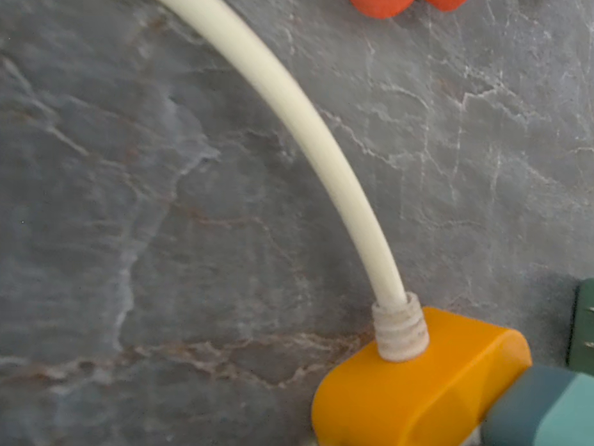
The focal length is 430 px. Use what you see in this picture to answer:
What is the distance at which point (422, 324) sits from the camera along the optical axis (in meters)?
0.100

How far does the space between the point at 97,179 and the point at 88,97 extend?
0.044ft

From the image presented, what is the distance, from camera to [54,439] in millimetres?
84

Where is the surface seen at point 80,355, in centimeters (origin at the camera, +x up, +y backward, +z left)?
(-2.2, -8.6, 3.6)

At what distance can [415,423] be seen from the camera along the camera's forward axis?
0.270 feet

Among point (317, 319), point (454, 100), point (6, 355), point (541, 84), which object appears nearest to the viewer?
point (6, 355)

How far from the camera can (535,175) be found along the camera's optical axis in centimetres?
15.2

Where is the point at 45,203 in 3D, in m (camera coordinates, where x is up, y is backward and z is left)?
(0.003, -0.083, 0.040)

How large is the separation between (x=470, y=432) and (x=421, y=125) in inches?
3.08

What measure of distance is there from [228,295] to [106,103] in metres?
0.041

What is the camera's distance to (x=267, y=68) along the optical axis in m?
0.087

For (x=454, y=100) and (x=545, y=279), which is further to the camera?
(x=545, y=279)

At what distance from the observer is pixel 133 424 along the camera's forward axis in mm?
90

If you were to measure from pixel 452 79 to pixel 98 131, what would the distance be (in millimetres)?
97

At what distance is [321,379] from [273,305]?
0.023 m

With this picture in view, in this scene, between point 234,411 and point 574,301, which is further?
point 574,301

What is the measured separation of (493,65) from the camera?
0.453 feet

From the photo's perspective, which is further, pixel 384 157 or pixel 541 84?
pixel 541 84

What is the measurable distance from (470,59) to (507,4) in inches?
1.19

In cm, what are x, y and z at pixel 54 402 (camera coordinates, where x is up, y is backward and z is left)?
(-2.9, -8.4, 3.9)

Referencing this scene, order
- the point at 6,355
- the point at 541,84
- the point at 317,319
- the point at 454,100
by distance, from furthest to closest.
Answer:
the point at 541,84 → the point at 454,100 → the point at 317,319 → the point at 6,355

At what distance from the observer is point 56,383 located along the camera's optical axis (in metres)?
0.084

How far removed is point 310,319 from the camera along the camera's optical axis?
0.349 feet
